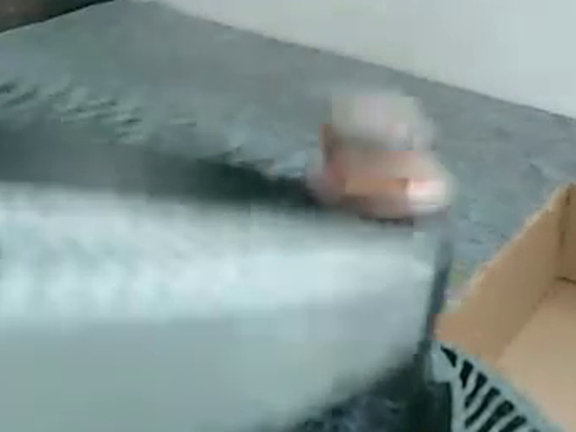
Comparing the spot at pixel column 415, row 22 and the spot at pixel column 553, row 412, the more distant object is the spot at pixel column 415, row 22.
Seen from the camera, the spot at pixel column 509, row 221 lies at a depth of 15.4 inches.
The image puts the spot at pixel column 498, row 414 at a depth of 4.0 inches.
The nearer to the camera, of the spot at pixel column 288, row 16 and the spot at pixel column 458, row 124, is the spot at pixel column 458, row 124.
